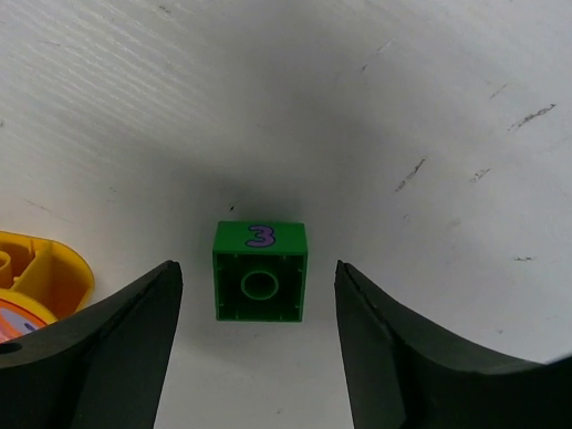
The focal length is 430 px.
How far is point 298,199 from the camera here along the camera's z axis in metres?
0.161

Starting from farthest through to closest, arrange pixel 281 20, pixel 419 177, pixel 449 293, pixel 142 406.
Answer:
pixel 449 293 → pixel 419 177 → pixel 281 20 → pixel 142 406

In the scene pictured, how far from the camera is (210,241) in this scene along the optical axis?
16.9cm

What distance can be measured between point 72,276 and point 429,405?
0.153 m

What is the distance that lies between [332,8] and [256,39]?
0.024m

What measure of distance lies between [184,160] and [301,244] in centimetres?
5.1

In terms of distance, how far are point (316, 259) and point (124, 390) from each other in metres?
0.097

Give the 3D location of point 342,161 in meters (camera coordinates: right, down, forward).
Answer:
(0.020, -0.019, 0.154)

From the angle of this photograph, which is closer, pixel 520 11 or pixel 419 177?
pixel 520 11

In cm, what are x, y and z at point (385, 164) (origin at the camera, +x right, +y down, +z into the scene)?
(3.5, -1.8, 15.5)

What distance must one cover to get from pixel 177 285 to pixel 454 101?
0.111 metres

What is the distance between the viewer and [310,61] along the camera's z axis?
137mm

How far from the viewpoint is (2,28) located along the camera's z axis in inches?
5.06

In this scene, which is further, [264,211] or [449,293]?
[449,293]

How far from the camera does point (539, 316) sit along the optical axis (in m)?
0.195

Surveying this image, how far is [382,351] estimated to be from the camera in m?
0.085

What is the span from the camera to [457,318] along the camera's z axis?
19.4 centimetres

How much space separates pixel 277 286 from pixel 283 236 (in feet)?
0.059

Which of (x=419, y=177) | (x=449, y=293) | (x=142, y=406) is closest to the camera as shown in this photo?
(x=142, y=406)

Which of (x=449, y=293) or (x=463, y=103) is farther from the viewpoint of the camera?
(x=449, y=293)

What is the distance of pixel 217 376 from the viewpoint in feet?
0.685

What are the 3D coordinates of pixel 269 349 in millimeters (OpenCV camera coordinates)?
(-8, 63, 201)

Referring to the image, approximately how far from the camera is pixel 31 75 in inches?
5.34
